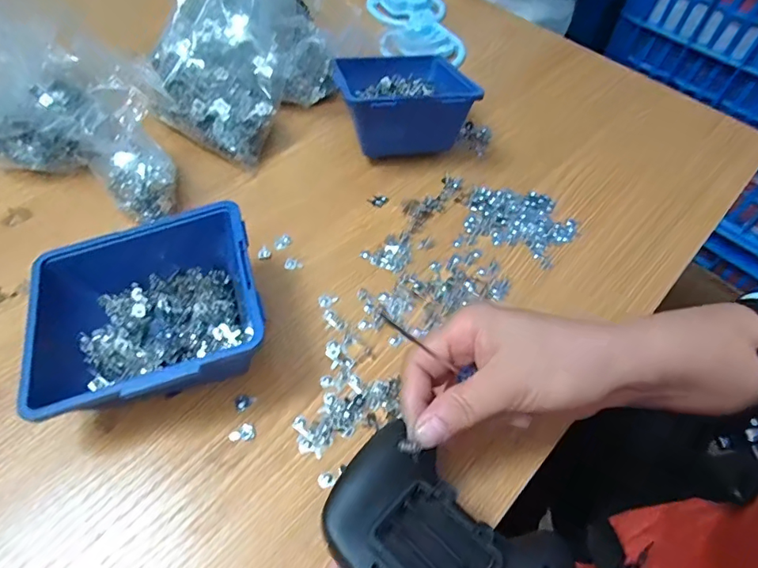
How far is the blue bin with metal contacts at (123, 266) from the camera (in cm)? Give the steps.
Endpoints: (23, 350), (260, 296)
Physical span ≈ 16.2 cm
Span in pixels = sqrt((260 - 23)^2 + (350 - 296)^2) = 243 px
Focal length ≈ 480 px
Distance = focal length * physical span / span in pixels = 480 * 16.2 / 243 = 32.0 cm
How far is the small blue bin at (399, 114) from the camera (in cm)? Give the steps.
Endpoints: (338, 89), (484, 89)
Physical span ≈ 14.1 cm
Span in pixels = 484 - 338 = 146 px
Distance = focal length * physical span / span in pixels = 480 * 14.1 / 146 = 46.4 cm
